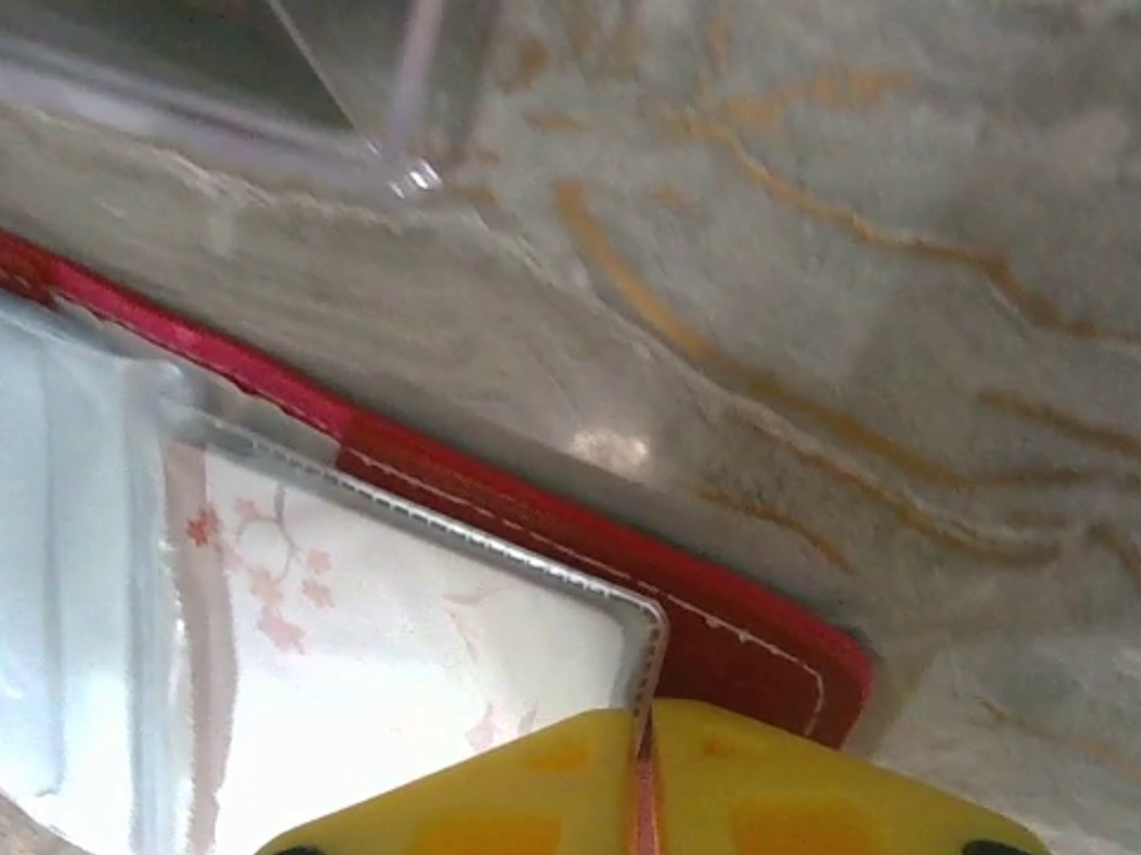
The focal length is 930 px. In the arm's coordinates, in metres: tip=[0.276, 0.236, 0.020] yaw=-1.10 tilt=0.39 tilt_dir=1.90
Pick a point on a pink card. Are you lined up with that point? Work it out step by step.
Pink card: at (395, 634)
Where the gripper would land: (670, 698)
Error right in the picture ≈ -0.031 m
Error up in the picture ≈ 0.005 m
Picture right, in the arm's axes = (cos(yaw), sin(yaw)) = (cos(-1.10), sin(-1.10)) = (0.454, -0.891)
Picture up, in the arm's axes = (-sin(yaw), cos(yaw)) = (0.891, 0.454)
Move = error right * picture right + error up * picture up = -0.031 * (0.454, -0.891) + 0.005 * (0.891, 0.454) = (-0.010, 0.030) m
Goal = tip + move = (0.276, 0.236) + (-0.010, 0.030) = (0.266, 0.266) m
Distance to move = sqrt((-0.010)^2 + 0.030^2) = 0.032 m
Lined up (within 0.02 m)? 0.032 >= 0.02, so no
